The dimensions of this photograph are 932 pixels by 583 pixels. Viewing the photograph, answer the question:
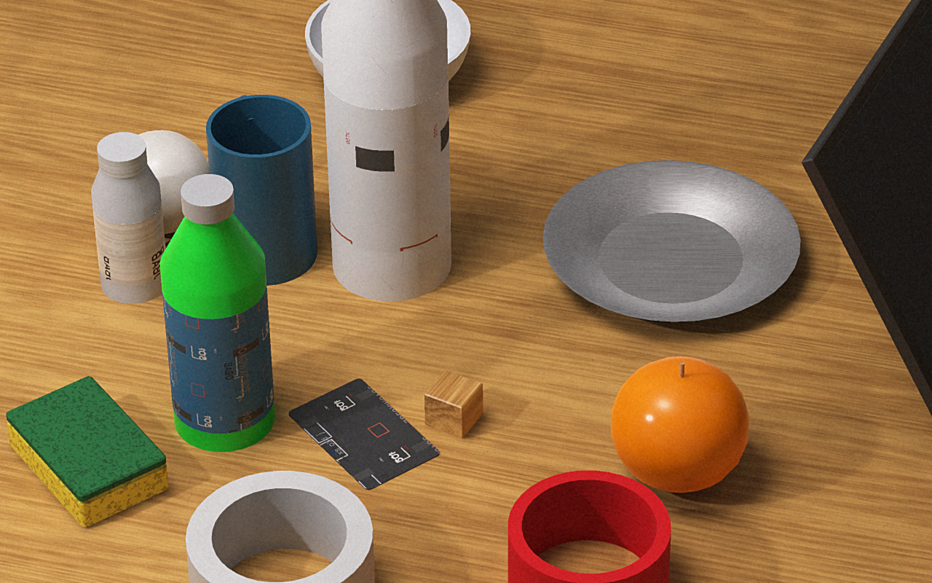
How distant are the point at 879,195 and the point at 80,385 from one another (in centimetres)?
48.9

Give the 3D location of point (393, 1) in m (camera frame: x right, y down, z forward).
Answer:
(-0.043, -0.171, 1.948)

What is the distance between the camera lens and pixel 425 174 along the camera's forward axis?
6.635ft

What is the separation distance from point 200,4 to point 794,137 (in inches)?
17.23

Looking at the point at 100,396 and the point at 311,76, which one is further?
the point at 311,76

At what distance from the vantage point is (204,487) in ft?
6.387

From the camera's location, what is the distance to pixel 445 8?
88.94 inches

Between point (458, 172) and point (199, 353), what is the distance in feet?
1.044

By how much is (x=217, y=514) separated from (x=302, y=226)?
0.275 m

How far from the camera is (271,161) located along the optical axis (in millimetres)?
2028

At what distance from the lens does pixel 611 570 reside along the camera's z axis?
189.0 cm

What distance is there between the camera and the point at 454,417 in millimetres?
1969

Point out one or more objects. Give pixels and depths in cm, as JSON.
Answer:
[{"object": "card", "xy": [364, 433], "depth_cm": 198.0}, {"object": "mug", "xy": [269, 177], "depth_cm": 203.5}]

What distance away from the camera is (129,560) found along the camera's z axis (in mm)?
1900

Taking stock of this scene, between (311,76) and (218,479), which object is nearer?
(218,479)

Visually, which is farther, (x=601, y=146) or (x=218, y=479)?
(x=601, y=146)

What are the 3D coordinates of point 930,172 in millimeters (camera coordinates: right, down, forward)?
(279, -72, 1981)

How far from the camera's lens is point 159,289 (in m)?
2.081
